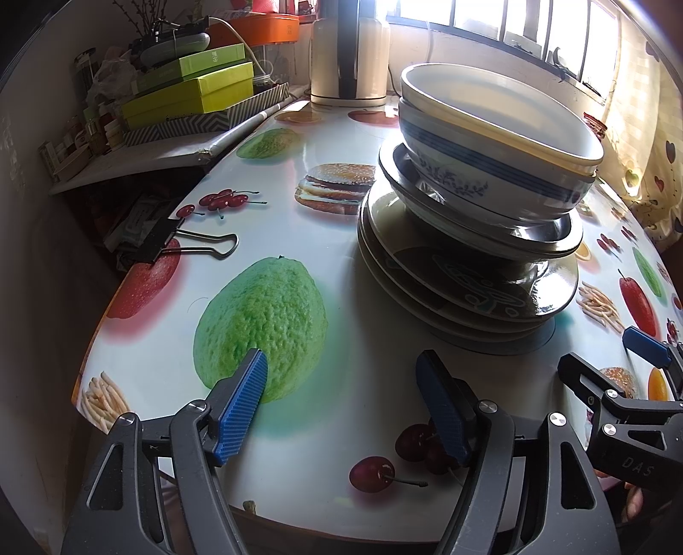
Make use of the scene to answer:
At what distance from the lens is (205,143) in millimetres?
302

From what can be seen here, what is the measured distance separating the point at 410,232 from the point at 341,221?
0.214ft

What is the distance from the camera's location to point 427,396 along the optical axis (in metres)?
0.102

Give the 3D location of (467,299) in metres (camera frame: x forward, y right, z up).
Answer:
(0.105, 0.056, -0.006)

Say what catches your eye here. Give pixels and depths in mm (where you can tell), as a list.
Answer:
- steel bowl [534,242]: 86 mm
- food-print table [366,396]: 113 mm
- binder clip [183,242]: 174 mm
- kettle [349,51]

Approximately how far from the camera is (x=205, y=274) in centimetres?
15.5

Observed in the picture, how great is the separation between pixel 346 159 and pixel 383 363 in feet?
0.675

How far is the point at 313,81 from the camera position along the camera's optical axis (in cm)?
36.5

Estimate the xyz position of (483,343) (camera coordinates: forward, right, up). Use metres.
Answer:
(0.125, 0.078, -0.031)

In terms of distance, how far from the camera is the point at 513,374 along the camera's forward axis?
11.5 cm

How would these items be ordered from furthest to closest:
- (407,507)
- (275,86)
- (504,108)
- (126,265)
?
1. (126,265)
2. (275,86)
3. (504,108)
4. (407,507)

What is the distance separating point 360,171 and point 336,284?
13.2 centimetres

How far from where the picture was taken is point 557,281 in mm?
111

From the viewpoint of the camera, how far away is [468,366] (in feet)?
0.394

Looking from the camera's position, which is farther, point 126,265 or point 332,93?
point 126,265

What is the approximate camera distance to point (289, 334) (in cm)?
13.2

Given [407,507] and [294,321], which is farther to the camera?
[294,321]

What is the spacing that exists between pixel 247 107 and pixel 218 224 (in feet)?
0.991
